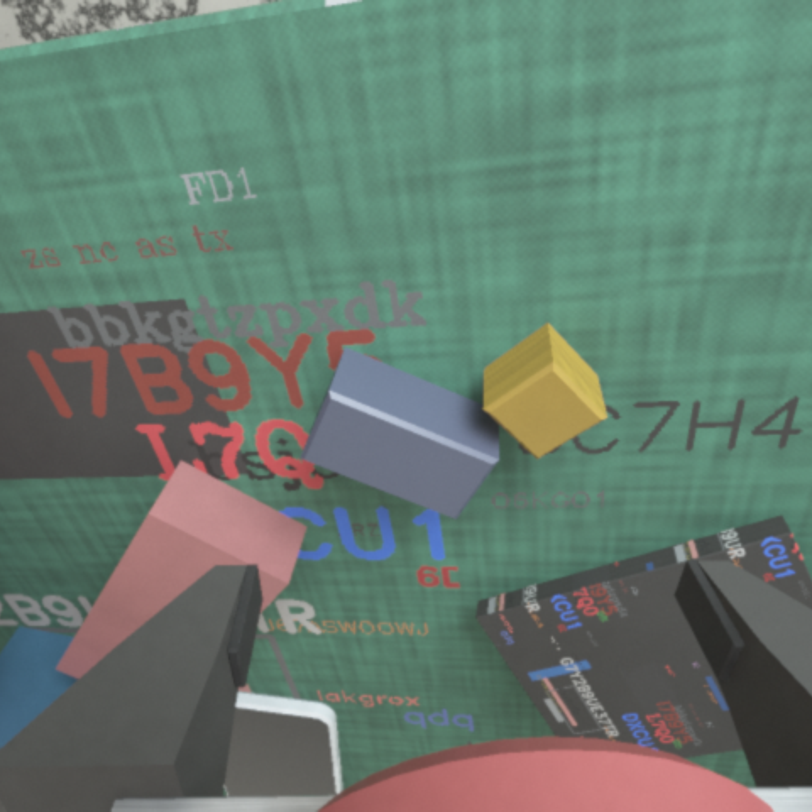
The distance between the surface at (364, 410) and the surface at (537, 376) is 4.6 centimeters.
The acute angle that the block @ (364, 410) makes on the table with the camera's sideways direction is 23°.
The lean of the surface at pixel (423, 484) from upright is 90°.
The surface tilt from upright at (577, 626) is 80°.
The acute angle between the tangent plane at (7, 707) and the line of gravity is 0°.
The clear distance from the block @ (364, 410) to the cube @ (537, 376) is 0.7 centimeters.
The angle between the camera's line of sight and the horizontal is 53°.
